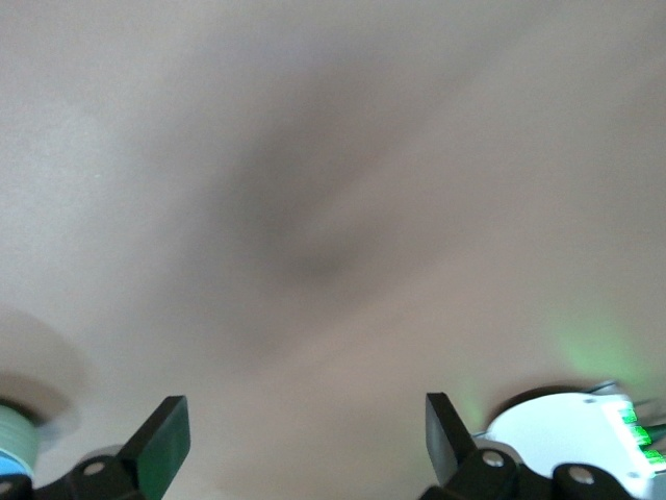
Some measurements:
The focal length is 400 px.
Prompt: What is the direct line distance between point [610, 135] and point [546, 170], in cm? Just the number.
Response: 4.6

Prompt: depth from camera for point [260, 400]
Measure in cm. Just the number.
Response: 46.7

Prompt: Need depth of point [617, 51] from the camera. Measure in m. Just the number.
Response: 0.248

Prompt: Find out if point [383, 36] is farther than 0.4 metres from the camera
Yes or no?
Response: No

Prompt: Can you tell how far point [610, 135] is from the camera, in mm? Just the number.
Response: 282

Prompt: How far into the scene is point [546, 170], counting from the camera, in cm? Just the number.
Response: 29.6

